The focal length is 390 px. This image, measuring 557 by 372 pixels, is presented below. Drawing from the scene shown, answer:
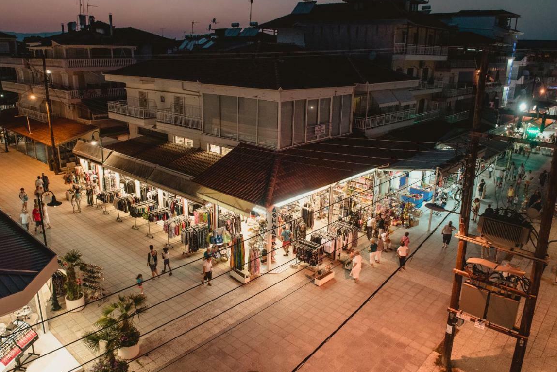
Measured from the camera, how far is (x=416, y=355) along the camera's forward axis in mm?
12485

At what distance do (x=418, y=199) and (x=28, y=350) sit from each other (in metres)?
20.1

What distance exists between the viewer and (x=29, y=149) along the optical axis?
35.6 metres

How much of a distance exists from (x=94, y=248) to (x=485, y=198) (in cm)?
2428

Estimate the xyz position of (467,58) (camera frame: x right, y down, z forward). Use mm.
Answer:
(18029, -12159, 37731)

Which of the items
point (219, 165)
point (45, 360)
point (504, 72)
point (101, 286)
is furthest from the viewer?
point (504, 72)

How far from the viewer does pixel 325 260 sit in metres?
18.0

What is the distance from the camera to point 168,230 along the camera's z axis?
19289mm

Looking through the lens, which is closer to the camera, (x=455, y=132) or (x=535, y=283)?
(x=535, y=283)

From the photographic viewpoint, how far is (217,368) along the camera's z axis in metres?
11.7

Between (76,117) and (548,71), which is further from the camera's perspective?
(548,71)

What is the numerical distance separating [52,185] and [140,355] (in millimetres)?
20279

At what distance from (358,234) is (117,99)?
2444 centimetres

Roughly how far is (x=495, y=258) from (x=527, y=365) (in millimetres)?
6217

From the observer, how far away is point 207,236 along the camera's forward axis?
18456 mm

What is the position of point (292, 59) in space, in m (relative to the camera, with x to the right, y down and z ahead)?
(0.81, -7.29, 22.61)

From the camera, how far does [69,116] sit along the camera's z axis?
33.8 meters

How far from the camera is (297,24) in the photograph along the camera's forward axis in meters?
32.3

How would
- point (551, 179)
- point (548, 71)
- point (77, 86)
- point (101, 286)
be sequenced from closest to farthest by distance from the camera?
point (551, 179) < point (101, 286) < point (77, 86) < point (548, 71)

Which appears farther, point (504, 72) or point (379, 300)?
point (504, 72)

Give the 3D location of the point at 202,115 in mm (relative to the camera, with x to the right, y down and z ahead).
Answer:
(-4075, -3814, 21002)

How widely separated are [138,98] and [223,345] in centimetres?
1835

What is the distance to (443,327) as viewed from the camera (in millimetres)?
13820
